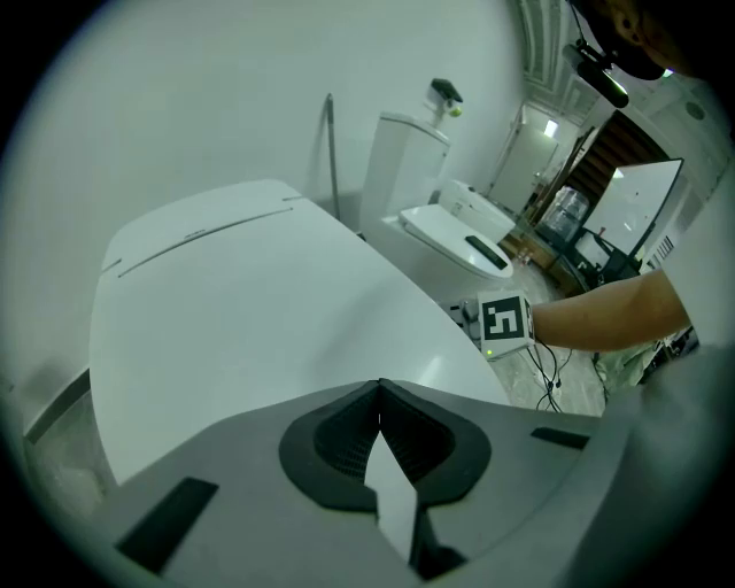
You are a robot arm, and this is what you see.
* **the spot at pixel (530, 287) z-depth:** 1603 mm
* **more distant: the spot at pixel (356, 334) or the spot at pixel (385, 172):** the spot at pixel (385, 172)
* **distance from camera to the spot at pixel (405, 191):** 559 mm
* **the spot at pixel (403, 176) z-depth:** 496 mm
